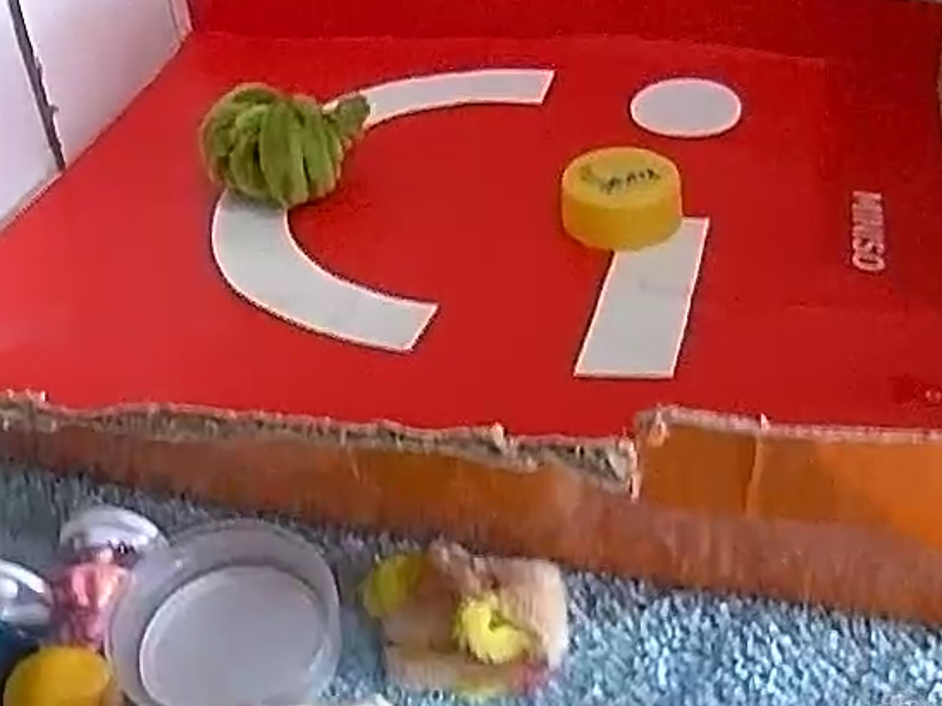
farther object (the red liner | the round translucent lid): The red liner
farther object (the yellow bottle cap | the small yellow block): The yellow bottle cap
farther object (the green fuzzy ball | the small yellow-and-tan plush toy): The green fuzzy ball
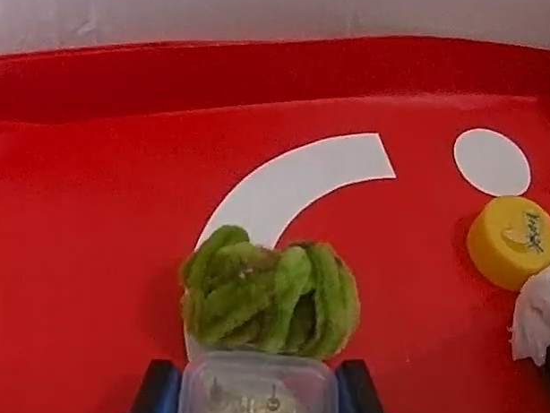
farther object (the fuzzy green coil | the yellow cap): The yellow cap
